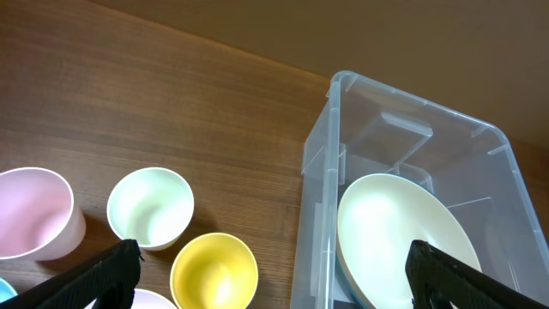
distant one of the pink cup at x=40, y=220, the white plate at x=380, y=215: the white plate
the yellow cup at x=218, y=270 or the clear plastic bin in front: the yellow cup
